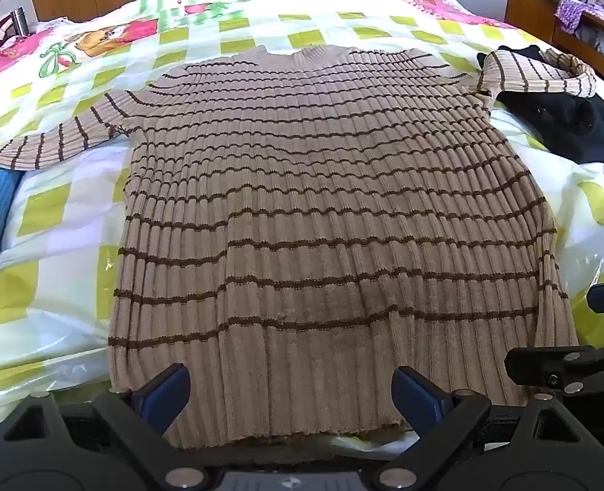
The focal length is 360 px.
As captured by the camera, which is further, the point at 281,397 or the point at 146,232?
the point at 146,232

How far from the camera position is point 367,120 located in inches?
14.05

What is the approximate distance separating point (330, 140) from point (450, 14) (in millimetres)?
612

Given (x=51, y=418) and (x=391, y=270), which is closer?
(x=51, y=418)

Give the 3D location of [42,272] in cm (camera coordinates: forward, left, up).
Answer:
(22.3, 19.6, -1.5)

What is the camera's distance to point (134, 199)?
0.247 m

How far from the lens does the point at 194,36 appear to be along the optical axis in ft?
1.849

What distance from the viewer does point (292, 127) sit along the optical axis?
0.352 metres

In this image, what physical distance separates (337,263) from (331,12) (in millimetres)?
607

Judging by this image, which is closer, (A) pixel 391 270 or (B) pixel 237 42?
(A) pixel 391 270

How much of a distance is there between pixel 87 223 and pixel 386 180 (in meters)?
0.245

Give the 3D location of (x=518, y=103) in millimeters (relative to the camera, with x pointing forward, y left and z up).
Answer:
(380, -274, 190)

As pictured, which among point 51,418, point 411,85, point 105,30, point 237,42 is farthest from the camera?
point 105,30

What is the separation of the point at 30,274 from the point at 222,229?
159 mm

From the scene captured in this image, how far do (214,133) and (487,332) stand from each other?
295mm

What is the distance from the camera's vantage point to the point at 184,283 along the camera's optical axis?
222mm

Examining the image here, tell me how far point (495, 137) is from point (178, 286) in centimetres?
31.6

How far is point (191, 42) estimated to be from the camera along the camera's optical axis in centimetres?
55.1

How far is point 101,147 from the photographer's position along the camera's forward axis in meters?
0.337

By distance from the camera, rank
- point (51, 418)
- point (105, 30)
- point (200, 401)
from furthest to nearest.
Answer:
point (105, 30) → point (200, 401) → point (51, 418)

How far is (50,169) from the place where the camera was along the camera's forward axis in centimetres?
32.0

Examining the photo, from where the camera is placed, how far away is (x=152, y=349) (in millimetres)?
194

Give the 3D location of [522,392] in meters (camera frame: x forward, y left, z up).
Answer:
(0.180, -0.138, -0.086)
